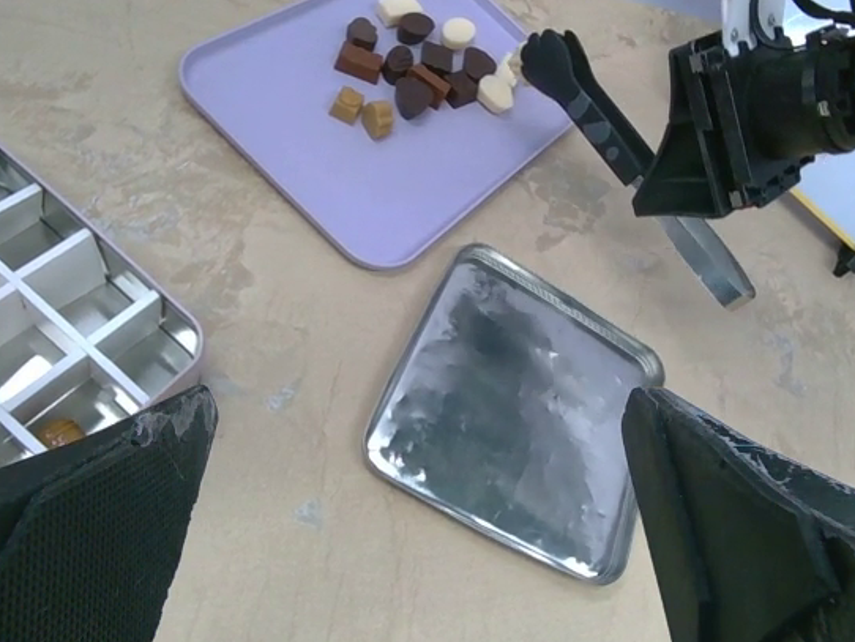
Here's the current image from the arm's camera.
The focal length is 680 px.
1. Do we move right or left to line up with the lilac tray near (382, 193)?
left
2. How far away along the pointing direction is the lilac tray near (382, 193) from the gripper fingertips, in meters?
~0.307 meters
